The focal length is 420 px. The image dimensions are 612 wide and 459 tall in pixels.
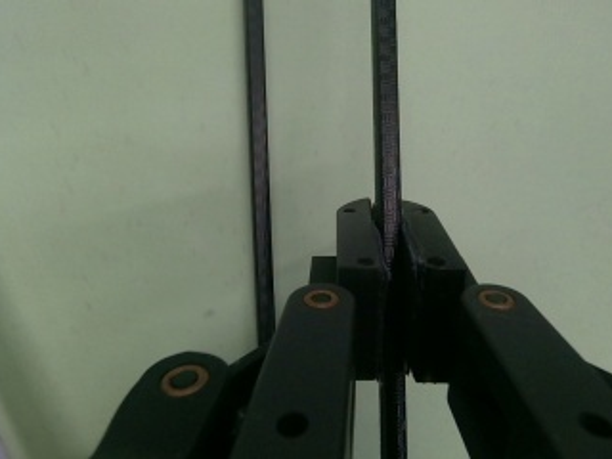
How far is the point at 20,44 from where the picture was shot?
0.353ft

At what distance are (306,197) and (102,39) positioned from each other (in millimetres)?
68

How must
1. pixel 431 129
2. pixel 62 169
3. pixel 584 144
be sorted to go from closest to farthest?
1. pixel 62 169
2. pixel 431 129
3. pixel 584 144

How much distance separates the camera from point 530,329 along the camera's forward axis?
0.208ft

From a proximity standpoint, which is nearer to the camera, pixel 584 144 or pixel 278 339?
pixel 278 339

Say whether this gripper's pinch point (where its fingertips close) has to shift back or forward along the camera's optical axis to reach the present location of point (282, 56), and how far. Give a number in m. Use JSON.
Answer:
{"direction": "forward", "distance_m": 0.019}

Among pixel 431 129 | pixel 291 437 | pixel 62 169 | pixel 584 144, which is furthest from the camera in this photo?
pixel 584 144

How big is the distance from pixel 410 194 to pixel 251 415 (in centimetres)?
10.1

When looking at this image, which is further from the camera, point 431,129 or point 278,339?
point 431,129

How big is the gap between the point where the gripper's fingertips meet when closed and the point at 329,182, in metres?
0.027

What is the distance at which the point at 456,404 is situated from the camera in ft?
0.253

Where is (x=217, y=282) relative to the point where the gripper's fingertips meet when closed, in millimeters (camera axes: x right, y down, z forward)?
(-43, 12, 3)

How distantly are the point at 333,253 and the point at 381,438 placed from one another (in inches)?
2.05

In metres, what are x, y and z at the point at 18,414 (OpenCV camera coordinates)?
(-0.060, 0.039, 0.092)

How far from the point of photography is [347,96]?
0.134m

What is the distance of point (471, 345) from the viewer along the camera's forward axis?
6.8 centimetres

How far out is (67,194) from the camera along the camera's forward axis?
0.347 feet

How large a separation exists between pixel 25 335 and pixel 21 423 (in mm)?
18

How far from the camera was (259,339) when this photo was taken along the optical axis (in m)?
0.115

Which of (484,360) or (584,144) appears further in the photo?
(584,144)

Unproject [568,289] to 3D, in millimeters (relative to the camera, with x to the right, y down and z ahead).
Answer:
(102, 23, 152)

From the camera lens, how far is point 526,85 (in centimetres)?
16.1

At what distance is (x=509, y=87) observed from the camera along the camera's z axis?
0.518ft

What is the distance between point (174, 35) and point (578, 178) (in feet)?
0.524

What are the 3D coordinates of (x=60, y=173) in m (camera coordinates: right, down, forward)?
(-0.060, -0.014, 0.106)

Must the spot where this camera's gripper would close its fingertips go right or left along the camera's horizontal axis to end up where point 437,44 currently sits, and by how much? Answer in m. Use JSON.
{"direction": "right", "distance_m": 0.029}
